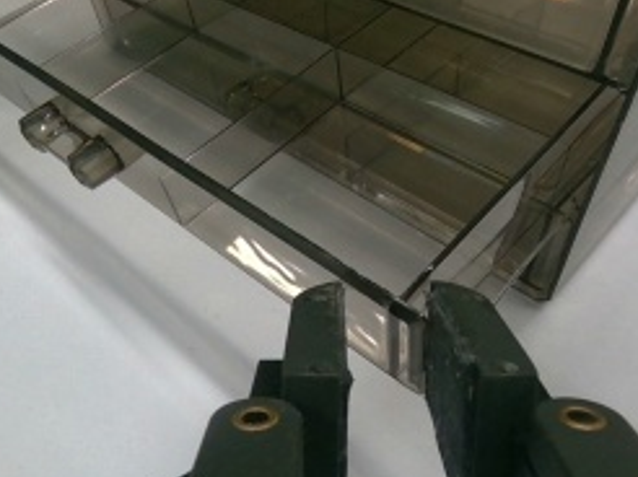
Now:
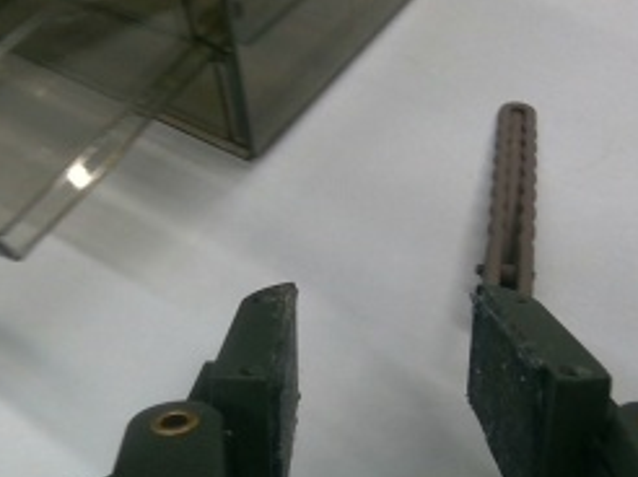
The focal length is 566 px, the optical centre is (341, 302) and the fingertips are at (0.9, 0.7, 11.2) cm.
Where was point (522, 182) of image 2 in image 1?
out of view
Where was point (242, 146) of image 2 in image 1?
[534, 287]
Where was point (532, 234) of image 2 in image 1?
out of view
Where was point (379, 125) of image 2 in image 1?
out of view
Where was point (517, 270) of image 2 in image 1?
out of view
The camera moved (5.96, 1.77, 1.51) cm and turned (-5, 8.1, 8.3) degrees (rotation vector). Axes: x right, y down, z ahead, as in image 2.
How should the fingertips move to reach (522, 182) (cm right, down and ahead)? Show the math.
In image 1: out of view, so can't triangulate
Depth ≈ 14.6 cm
Right of the camera = (x - centre x) × depth / focal length = (522 - 341) × 14.6 / 566 = 4.7 cm
Down from the camera = (y - centre y) × depth / focal length = (182 - 302) × 14.6 / 566 = -3.1 cm
From the fingertips = (right, down, depth) - fingertips = (4.7, -3.1, 14.6) - (0.9, 0.7, 11.2) = (3.8, -3.8, 3.4) cm
Is that point where the fingertips would close? no
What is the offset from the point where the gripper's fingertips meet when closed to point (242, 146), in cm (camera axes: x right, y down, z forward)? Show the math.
In image 1: (534, 287)
Lens distortion: small
With the camera's turn undone = (534, 287) rotated by (5, -8.1, -8.3) degrees = (442, 218)
Disparity in x = 442 - 242 = 200 px
Pixels from centre = 442 - 341 = 101 px
Depth = (focal length × move right - pixels from centre × move ahead) / disparity = (566 × 5.96 - 101 × 1.51) / 200 = (3373.36 - 152.51) / 200 = 3220.85 / 200 = 16.1 cm
Right of the camera = (x - centre x) × depth / focal length = (242 - 341) × 16.1 / 566 = -2.8 cm
Down from the camera = (y - centre y) × depth / focal length = (146 - 302) × 16.1 / 566 = -4.4 cm
From the fingertips = (right, down, depth) - fingertips = (-2.8, -4.4, 16.1) - (0.9, 0.7, 11.2) = (-3.7, -5.1, 4.9) cm
Is that point where the fingertips would close? no
